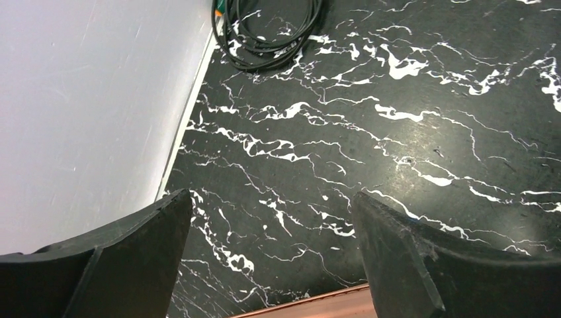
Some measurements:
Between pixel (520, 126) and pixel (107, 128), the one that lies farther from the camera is pixel (107, 128).
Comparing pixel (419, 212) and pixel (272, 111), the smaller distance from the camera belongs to pixel (419, 212).
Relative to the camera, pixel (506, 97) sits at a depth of 276 mm.
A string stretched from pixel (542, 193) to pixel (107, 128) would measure 500 mm.
